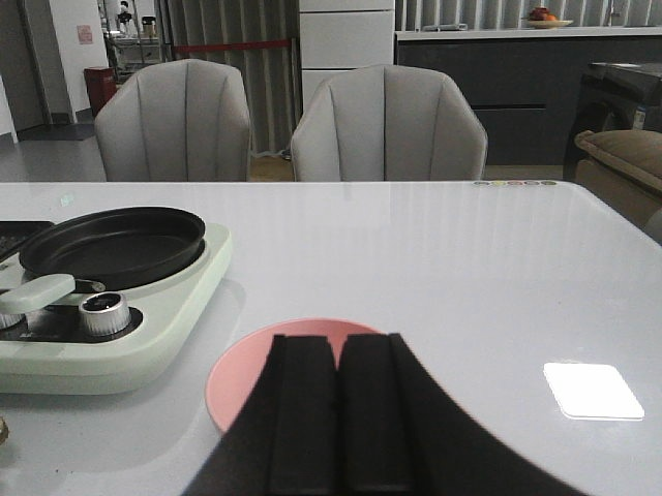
pixel of the pink bowl = (243, 377)
nearest to cam (the point at (167, 155)|the point at (47, 218)) = The point at (47, 218)
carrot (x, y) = Can't see any carrot
depth of the point at (204, 476) = 73 mm
